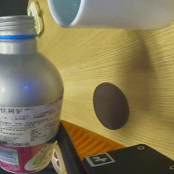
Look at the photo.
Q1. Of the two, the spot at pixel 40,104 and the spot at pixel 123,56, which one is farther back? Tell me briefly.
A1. The spot at pixel 123,56, I'd say.

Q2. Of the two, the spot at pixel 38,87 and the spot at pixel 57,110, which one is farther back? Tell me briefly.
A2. The spot at pixel 57,110, I'd say.

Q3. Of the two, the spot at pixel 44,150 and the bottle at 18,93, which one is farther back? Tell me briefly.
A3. The spot at pixel 44,150, I'd say.

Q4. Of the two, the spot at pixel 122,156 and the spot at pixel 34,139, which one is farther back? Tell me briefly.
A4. The spot at pixel 34,139, I'd say.

